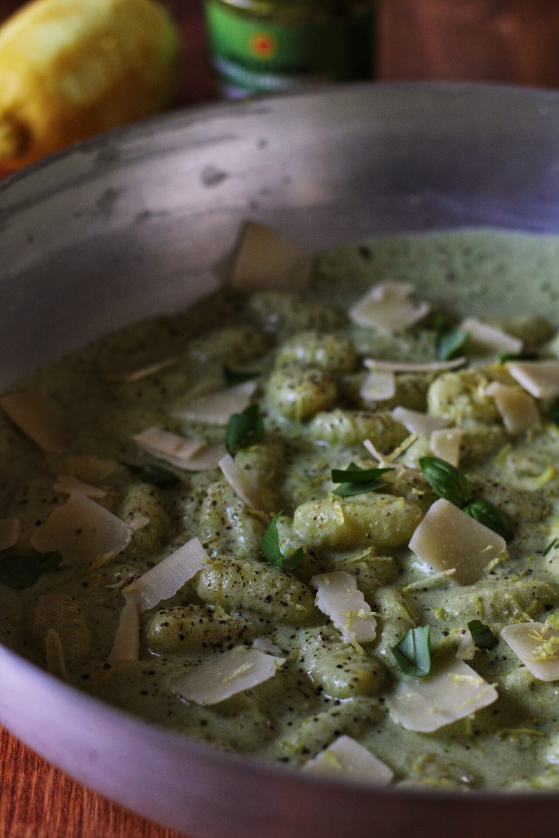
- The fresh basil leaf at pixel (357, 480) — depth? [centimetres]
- 41.8 cm
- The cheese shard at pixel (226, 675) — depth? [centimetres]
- 37.4 cm
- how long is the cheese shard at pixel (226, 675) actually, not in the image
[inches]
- 1.1 in
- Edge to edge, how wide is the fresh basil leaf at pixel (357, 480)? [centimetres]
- 0.8 cm
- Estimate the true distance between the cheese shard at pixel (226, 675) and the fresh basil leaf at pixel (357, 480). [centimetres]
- 7.1 cm
